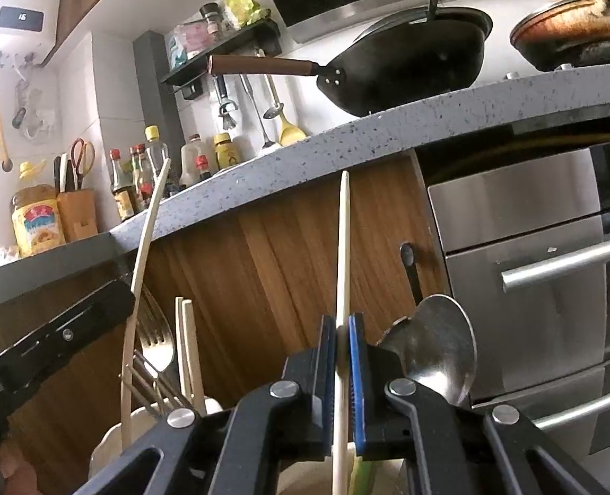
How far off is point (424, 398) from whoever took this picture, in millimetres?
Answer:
72 millimetres.
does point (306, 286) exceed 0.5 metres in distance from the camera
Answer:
No.
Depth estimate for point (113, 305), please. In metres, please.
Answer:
0.134 metres.
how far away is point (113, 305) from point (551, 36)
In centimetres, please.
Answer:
72.1 centimetres.
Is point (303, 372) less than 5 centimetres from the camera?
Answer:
No.
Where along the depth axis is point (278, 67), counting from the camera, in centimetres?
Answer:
46.4 centimetres.
